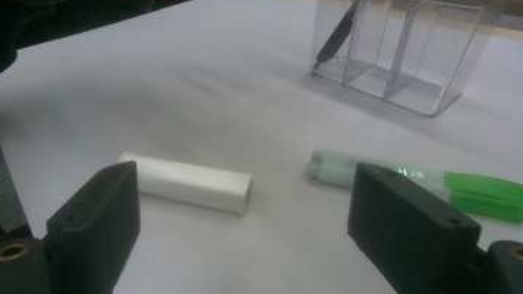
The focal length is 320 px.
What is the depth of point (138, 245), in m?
0.191
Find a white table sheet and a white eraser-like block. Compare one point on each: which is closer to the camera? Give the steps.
White table sheet: pixel (183, 84), depth ≈ 33.9 cm
White eraser-like block: pixel (197, 184), depth ≈ 19.8 cm
Compare the depths: 19.8 < 33.9
Closer to the camera: white eraser-like block
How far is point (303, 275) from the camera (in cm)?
16.8
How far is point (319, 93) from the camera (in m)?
0.303
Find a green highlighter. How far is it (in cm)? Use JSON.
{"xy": [486, 196], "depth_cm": 17.9}
